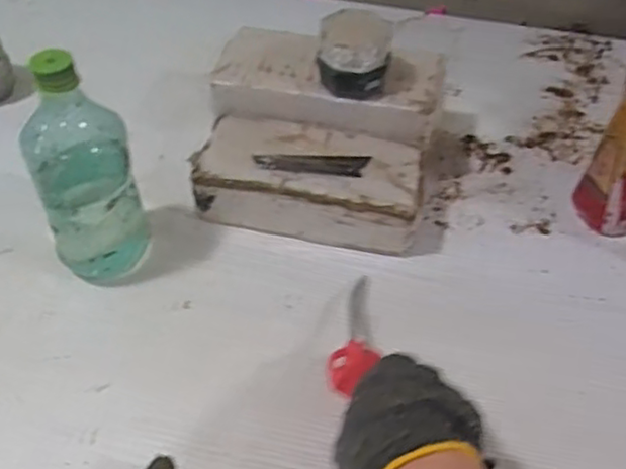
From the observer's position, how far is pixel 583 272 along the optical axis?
2.057 ft

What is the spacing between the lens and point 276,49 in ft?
2.29

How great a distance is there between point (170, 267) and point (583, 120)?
0.50 m

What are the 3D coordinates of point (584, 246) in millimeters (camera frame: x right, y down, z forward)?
(256, 11, 650)

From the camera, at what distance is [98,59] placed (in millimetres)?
1013

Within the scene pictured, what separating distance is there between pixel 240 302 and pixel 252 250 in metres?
0.06

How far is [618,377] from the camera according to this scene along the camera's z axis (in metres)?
0.56

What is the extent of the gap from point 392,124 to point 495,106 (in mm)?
202

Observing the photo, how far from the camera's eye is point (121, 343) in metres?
0.56

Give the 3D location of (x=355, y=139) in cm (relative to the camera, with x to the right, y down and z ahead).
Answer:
(4.1, -9.1, 66.0)

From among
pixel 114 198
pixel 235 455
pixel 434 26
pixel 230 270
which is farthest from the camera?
pixel 434 26

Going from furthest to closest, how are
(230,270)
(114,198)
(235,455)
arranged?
(230,270) → (114,198) → (235,455)

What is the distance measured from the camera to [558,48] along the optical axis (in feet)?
2.94

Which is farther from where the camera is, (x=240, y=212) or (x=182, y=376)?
(x=240, y=212)

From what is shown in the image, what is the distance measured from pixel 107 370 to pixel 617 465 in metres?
0.39

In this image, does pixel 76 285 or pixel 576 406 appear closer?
pixel 576 406

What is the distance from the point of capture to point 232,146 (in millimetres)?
649

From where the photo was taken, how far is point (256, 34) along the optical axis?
71.7 cm

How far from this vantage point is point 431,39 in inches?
34.43

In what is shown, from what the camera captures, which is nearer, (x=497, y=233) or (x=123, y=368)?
(x=123, y=368)

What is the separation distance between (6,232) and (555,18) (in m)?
0.75

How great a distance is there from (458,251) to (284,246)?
0.16m

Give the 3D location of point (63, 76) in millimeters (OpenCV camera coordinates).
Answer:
(-179, -113, 487)
